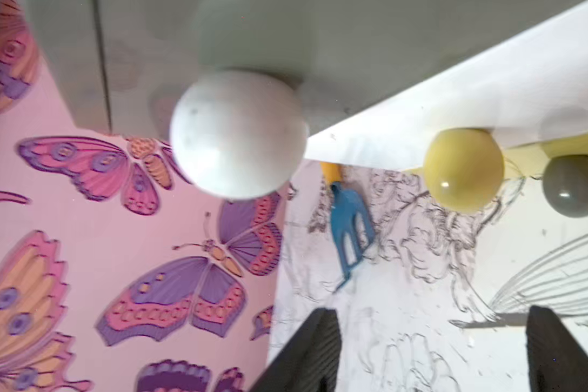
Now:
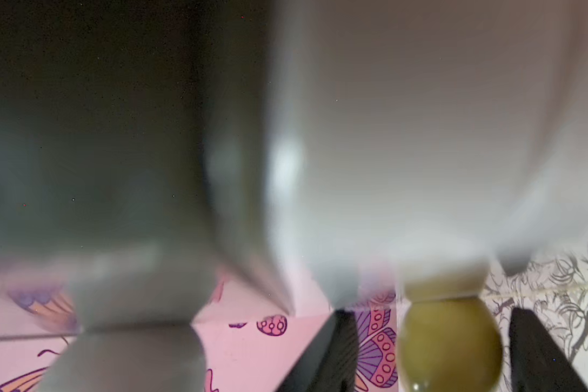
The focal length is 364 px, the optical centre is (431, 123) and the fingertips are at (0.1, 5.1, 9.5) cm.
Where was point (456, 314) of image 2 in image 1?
[478, 137]
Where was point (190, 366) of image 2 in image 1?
[299, 123]
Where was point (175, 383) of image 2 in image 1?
[291, 132]
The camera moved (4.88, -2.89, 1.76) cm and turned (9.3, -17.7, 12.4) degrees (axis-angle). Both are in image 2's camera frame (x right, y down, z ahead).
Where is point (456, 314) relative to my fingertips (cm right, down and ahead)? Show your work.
Same point in image 1: (478, 137)
Lens distortion: small
Without the rotation = (478, 137) rotated by (-9.3, 17.7, -12.4) degrees = (612, 176)
Shift in x = 612 - 456 = 156 px
Pixels from centre = 612 - 431 = 181 px
Depth = (focal length * move right - pixels from centre * move ahead) / shift = (364 * 4.88 - 181 * 1.76) / 156 = (1776.32 - 318.56) / 156 = 1457.76 / 156 = 9.3 cm
Right of the camera ≈ 0.7 cm
Down from the camera ≈ 4.6 cm
Offset = (right, down, depth) - fingertips = (0.7, 4.6, 9.3) - (0.1, 5.1, 9.5) = (0.6, -0.5, -0.2) cm
If I closed now, would that point be between the fingertips? yes
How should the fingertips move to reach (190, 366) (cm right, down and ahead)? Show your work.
Same point in image 1: (299, 123)
Lens distortion: small
Without the rotation = (299, 123) rotated by (-9.3, 17.7, -12.4) degrees = (424, 196)
Shift in x = 424 - 190 = 234 px
Pixels from centre = 424 - 431 = -7 px
Depth = (focal length * move right - pixels from centre * move ahead) / shift = (364 * 4.88 - (-7) * 1.76) / 234 = (1776.32 - (-12.32)) / 234 = 1788.64 / 234 = 7.6 cm
Right of the camera ≈ -5.1 cm
Down from the camera ≈ 4.8 cm
Offset = (right, down, depth) - fingertips = (-5.1, 4.8, 7.6) - (0.1, 5.1, 9.5) = (-5.2, -0.3, -1.9) cm
If I closed now, would that point be between the fingertips? no
